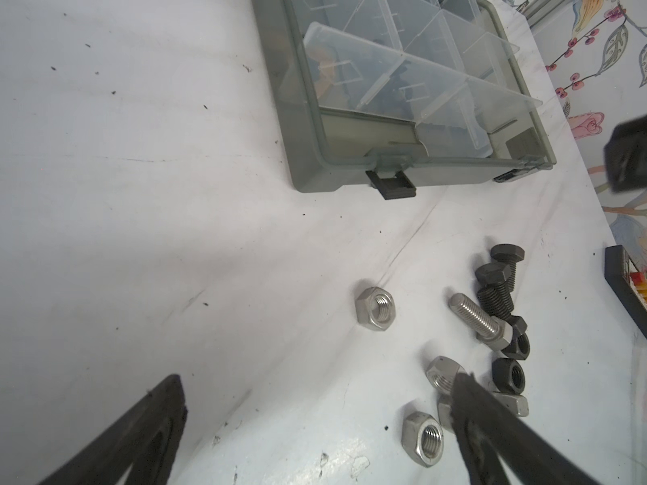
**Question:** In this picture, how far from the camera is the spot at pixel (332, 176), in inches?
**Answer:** About 6.1 in from the camera.

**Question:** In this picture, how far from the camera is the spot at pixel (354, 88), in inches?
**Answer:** About 7.5 in from the camera.

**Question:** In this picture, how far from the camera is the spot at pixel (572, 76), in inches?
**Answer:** About 21.8 in from the camera.

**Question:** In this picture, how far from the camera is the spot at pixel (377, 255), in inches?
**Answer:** About 8.0 in from the camera.

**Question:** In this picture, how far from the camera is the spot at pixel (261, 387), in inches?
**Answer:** About 5.6 in from the camera.

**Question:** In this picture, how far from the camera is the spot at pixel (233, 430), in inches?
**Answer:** About 5.2 in from the camera.

